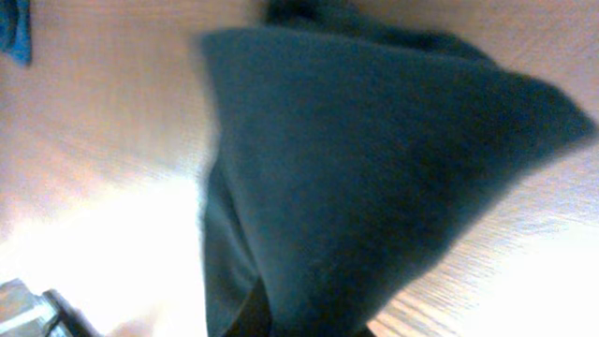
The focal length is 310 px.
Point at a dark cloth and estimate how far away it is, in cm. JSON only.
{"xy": [384, 132], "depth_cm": 14.2}
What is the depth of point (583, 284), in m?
0.124
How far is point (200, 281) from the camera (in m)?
0.277
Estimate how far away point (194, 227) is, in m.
0.267
